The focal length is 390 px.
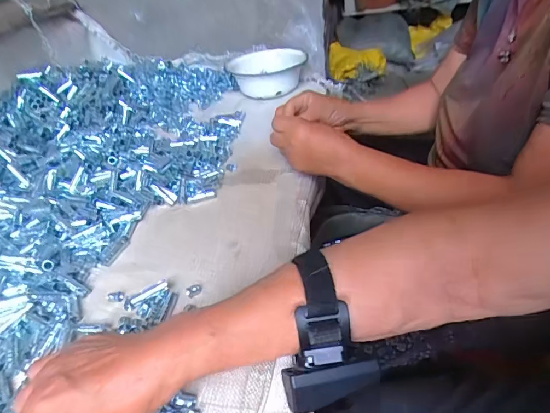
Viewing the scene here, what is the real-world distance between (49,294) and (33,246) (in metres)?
0.07

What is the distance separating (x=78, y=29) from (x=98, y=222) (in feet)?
1.95

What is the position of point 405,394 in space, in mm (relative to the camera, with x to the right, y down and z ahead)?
(124, 179, 368)

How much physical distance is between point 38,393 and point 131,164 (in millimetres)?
390

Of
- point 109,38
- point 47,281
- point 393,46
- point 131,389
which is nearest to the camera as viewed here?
point 131,389

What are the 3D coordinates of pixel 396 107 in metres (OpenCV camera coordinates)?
(0.208, -0.170, 0.662)

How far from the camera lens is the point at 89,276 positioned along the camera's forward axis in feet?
1.49

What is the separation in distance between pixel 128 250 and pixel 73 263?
0.06m

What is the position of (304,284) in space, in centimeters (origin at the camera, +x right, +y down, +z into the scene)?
(2.0, 5.3, 26.3)

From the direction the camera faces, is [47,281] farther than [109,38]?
No

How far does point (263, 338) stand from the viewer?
0.858 ft

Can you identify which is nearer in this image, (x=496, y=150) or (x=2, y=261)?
(x=2, y=261)

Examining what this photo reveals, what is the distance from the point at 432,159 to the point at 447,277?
0.48 metres

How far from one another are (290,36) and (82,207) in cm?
61.2

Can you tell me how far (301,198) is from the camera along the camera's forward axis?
51.9 centimetres

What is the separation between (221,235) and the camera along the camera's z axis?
478mm

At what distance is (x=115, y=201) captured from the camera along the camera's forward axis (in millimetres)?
529

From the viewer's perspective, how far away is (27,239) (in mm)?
479

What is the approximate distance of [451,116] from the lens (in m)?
0.57

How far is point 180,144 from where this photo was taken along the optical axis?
2.129ft

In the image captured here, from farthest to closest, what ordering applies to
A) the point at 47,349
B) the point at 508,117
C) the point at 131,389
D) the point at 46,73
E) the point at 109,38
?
the point at 109,38
the point at 46,73
the point at 508,117
the point at 47,349
the point at 131,389

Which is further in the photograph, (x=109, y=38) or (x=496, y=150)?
(x=109, y=38)

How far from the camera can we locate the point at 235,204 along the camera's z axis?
1.759 feet
